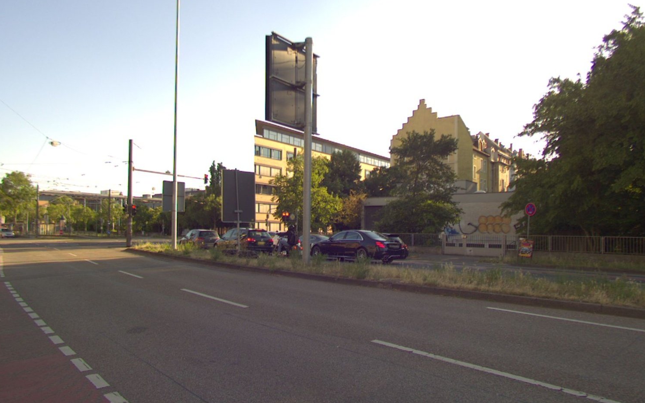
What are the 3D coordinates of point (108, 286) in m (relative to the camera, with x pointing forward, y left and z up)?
(10.96, 5.57, -2.15)

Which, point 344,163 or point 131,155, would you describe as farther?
point 344,163

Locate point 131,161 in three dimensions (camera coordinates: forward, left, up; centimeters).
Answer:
(3241, 1457, 295)

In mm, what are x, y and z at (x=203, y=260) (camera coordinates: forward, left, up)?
(17655, 4936, -2390)

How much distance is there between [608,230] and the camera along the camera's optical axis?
86.5ft

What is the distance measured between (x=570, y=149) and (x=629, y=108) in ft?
21.8

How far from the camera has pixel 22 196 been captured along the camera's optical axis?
72750mm

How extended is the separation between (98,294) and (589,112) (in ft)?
67.2

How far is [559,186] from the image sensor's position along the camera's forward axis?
70.9 feet

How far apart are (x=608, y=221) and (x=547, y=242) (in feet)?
13.0

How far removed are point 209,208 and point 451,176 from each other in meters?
49.6

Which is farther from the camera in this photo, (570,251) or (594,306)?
(570,251)

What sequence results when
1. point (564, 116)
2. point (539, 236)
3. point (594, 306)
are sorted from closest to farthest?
1. point (594, 306)
2. point (564, 116)
3. point (539, 236)

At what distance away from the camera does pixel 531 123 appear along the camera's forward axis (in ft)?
84.6

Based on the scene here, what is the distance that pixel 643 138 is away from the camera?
67.1 ft

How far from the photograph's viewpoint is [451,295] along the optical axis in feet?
29.8

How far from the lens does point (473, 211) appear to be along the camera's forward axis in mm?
40235

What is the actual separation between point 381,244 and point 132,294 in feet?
37.3

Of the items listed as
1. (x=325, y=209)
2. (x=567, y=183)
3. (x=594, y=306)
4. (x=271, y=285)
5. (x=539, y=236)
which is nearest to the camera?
(x=594, y=306)

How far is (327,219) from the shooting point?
151 feet

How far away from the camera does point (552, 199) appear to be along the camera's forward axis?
70.3ft

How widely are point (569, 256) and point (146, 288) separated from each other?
21488 millimetres

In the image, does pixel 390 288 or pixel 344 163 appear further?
pixel 344 163
